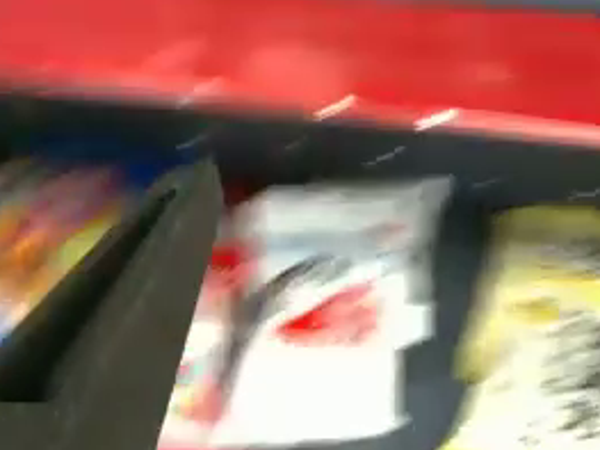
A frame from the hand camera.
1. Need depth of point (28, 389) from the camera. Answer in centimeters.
Looks like 8.9 cm.
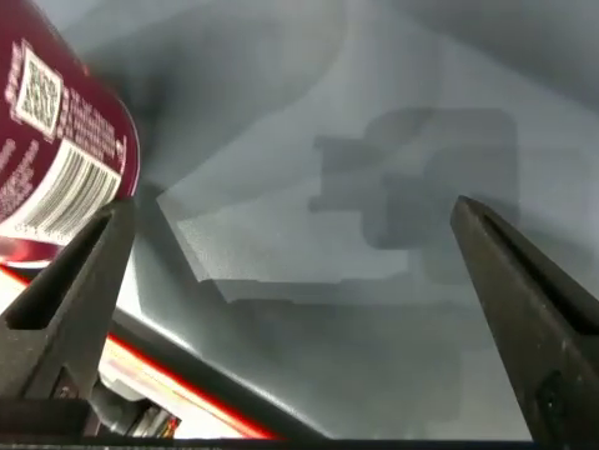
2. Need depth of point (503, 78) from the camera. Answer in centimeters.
Looks like 14.9 cm.
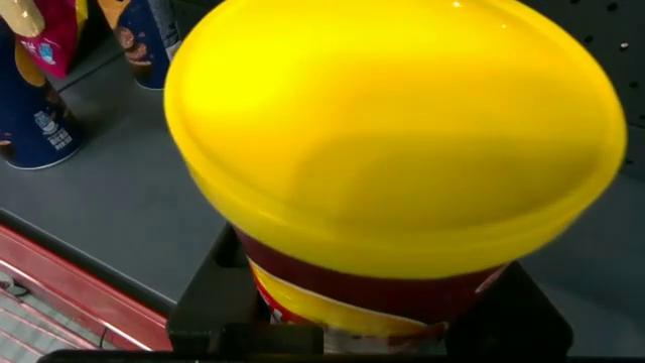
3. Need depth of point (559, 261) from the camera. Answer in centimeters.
Looks like 26.7 cm.
